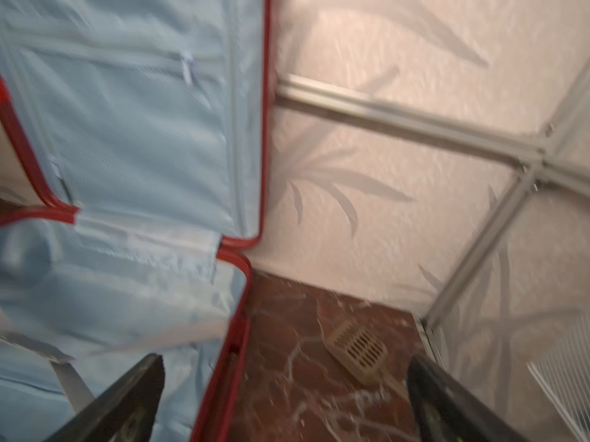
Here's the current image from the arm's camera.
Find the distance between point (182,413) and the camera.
0.312 m.
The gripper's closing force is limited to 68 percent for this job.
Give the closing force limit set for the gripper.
68 percent
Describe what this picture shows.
An open red-edged suitcase with a light blue lining sits on a reddish-brown marbled surface near a small tan slotted object, in front of pale panels with a leaf pattern and a metal frame.
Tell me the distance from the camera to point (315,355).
0.449 m.
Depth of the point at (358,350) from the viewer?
0.453 m.
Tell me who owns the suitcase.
Can't tell from the photo.
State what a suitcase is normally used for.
It is used for carrying clothes and belongings when travelling.
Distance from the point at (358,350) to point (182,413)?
0.294 m.
